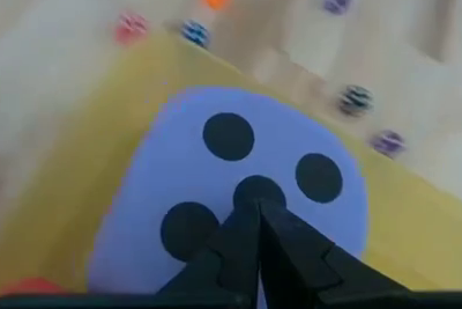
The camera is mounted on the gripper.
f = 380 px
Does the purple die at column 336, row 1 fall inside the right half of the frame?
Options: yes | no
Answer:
yes
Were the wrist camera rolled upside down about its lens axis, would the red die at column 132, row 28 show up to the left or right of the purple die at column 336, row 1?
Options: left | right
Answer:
right
